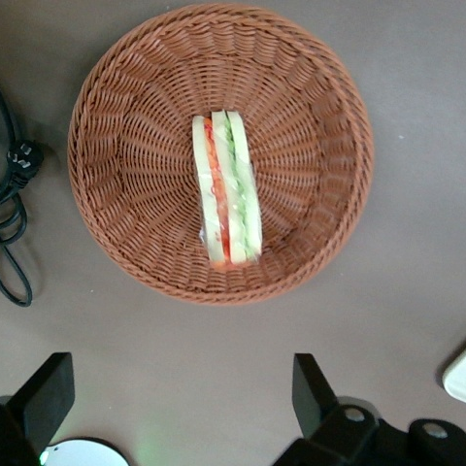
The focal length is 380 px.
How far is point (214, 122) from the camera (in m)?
0.36
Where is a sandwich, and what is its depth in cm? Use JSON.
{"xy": [225, 190], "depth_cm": 33.4}
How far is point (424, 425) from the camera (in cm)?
9.8
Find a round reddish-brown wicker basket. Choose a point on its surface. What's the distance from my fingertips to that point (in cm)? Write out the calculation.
Where the fingertips would meet: at (186, 358), depth ~ 16.3 cm
Round reddish-brown wicker basket: at (110, 97), depth ~ 36.1 cm
Ahead = object depth - fingertip depth = 36.1 - 16.3 = 19.8 cm
Right of the fingertips ~ -8.8 cm
Down from the fingertips ~ -18.7 cm
Straight-line distance = sqrt(ahead**2 + right**2 + down**2) = sqrt(19.8**2 + (-8.8)**2 + (-18.7)**2) = 28.6 cm
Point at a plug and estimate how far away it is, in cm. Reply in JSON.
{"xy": [24, 159], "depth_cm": 39.5}
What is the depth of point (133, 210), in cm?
43.3
